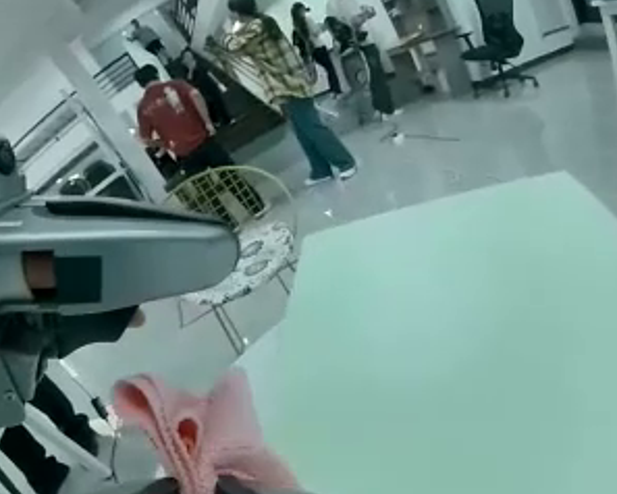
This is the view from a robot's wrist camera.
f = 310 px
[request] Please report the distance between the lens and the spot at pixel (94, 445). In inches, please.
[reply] 43.4 inches.
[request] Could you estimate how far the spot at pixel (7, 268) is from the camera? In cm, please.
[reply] 7.9 centimeters.
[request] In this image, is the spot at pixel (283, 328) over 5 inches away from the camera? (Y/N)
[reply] Y.
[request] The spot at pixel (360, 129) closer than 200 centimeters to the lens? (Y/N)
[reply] N.
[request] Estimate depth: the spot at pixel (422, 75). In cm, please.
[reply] 385.1 centimeters.
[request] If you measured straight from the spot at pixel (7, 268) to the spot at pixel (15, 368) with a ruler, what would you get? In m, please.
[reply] 0.056 meters.
